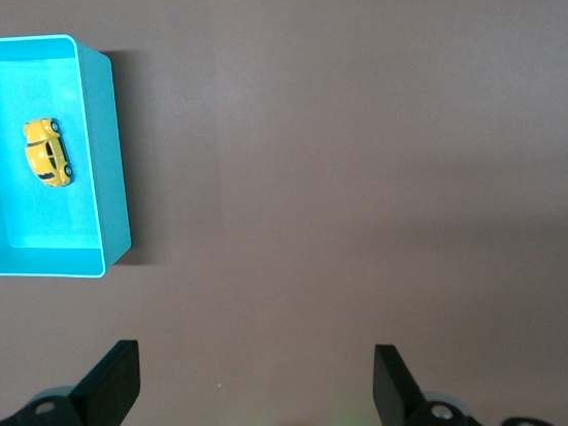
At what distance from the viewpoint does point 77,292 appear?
682mm

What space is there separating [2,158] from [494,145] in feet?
2.49

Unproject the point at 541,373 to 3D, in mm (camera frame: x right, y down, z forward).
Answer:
(415, 259, 636)

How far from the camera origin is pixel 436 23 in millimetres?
540

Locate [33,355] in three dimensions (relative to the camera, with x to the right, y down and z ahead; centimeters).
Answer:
(-45.7, 26.0, 71.9)

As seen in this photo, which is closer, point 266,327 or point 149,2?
point 149,2

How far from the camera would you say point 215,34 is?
570 millimetres

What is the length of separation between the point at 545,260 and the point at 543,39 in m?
0.31

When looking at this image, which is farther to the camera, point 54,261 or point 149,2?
point 54,261

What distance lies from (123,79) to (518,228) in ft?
2.06

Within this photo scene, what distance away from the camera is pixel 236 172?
2.004 feet

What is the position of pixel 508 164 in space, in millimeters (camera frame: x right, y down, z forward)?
(323, -70, 571)

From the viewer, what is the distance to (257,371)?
2.241 ft

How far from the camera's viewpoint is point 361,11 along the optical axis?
21.49 inches

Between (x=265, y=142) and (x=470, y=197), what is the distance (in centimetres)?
31.3

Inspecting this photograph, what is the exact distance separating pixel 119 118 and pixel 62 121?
0.10 meters

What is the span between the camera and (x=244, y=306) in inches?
25.91

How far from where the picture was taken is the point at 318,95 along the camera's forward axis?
57.5 cm

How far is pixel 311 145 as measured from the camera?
1.940 feet

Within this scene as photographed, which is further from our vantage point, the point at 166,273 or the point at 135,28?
the point at 166,273

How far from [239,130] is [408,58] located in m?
0.26
